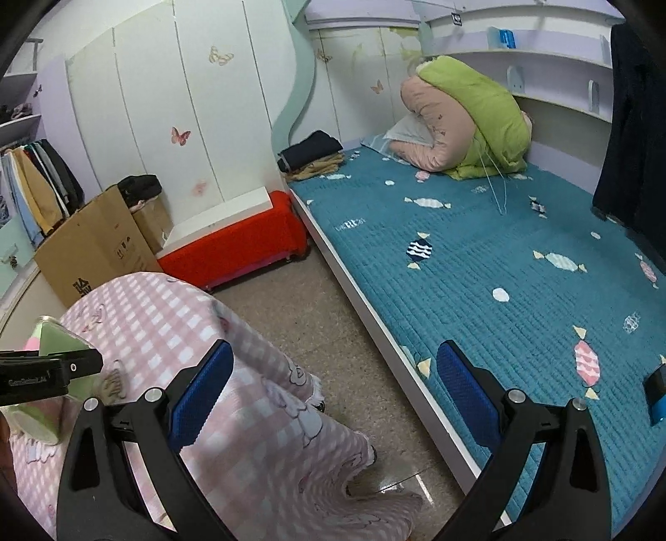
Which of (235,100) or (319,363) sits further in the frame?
(235,100)

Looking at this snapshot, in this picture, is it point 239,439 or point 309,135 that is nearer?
point 239,439

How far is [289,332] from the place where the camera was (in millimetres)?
1078

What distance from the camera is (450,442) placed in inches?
12.56

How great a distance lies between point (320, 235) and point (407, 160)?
67.1 centimetres

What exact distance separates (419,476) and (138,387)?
771mm

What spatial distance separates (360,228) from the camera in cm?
79.6

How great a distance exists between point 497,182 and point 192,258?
147.9 cm

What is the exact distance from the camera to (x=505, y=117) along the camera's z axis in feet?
2.470

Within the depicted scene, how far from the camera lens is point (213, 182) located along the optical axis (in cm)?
134.7

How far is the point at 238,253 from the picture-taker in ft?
4.174

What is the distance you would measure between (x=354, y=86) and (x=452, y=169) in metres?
0.835

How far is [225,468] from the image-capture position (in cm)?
9.4

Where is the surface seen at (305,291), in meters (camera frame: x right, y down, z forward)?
(-0.135, 0.099, 1.260)

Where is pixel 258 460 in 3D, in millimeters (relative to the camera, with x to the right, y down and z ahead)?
(-41, 104, 109)

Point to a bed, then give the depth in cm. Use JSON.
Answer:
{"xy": [479, 258], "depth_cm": 57.5}

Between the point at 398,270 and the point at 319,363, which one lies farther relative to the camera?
the point at 319,363

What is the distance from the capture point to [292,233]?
1.327 metres

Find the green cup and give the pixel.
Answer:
[54, 346]
